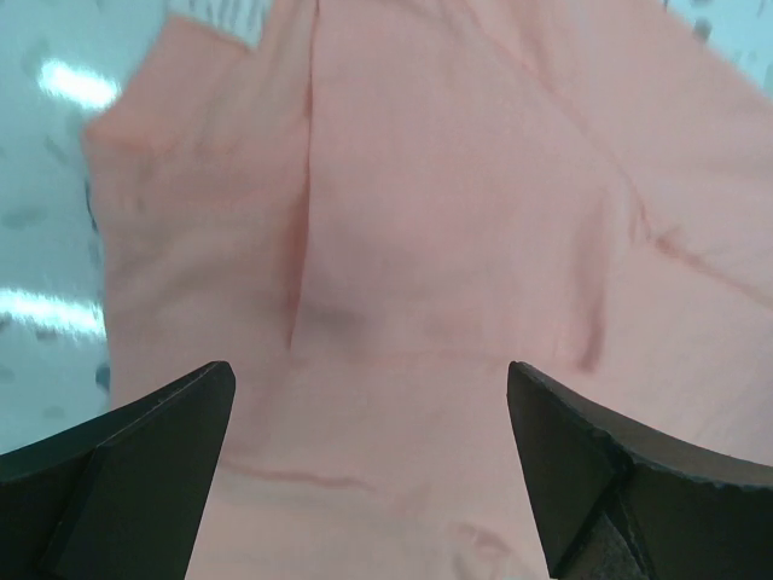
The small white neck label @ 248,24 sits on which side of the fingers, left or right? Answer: Left, I think.
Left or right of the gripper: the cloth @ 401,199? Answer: right
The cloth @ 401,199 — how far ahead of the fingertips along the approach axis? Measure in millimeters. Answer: About 104 millimeters, forward only.
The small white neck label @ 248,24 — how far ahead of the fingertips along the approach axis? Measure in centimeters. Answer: 13 centimeters from the fingertips.
